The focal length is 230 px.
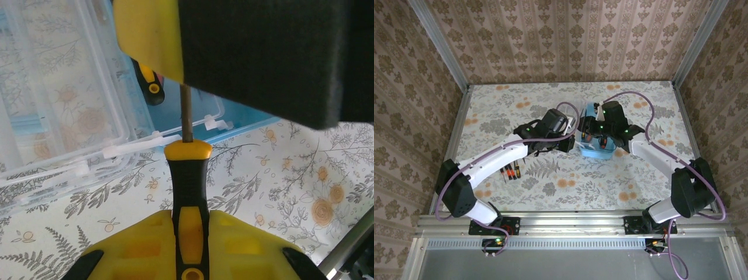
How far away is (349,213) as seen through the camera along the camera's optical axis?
34.5 cm

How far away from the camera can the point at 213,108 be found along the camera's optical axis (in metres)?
0.19

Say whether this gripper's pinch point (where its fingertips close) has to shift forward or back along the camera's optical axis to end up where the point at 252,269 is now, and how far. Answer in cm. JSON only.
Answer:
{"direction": "back", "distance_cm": 3.5}

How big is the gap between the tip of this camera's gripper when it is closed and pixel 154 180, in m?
0.17

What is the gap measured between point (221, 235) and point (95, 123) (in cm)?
21.6

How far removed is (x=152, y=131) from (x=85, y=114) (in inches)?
4.00

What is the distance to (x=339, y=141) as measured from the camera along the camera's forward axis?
1.185 ft

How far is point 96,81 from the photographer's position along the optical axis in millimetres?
256

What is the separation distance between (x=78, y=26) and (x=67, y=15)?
17mm

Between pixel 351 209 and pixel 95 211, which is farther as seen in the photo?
pixel 351 209

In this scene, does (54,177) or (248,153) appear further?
(248,153)

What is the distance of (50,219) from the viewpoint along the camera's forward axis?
8.77 inches

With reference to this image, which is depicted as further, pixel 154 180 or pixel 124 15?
pixel 154 180

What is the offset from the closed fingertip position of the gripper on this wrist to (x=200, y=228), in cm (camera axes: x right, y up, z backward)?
(0.2, 0.3, 1.4)

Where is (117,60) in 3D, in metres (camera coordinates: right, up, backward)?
(-0.085, 0.094, -0.267)

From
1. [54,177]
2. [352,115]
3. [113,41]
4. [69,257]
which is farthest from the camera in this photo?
[113,41]

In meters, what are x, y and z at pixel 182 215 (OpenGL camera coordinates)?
(-0.002, -0.027, -0.081)

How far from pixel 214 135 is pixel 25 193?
19.1 cm

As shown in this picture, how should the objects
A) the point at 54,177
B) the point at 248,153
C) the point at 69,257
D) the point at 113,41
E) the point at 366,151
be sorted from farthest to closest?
the point at 366,151
the point at 248,153
the point at 113,41
the point at 69,257
the point at 54,177

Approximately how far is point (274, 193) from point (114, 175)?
0.21 m

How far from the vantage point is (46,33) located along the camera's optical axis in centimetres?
24.7

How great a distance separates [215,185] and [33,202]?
0.642 ft

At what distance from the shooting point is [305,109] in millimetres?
47

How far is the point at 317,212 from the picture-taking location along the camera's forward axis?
32.6 cm

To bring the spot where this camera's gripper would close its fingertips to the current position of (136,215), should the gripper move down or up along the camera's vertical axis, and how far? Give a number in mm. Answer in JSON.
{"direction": "down", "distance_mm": 48}

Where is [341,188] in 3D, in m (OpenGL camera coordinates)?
(0.237, -0.075, -0.348)

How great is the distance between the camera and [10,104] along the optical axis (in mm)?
226
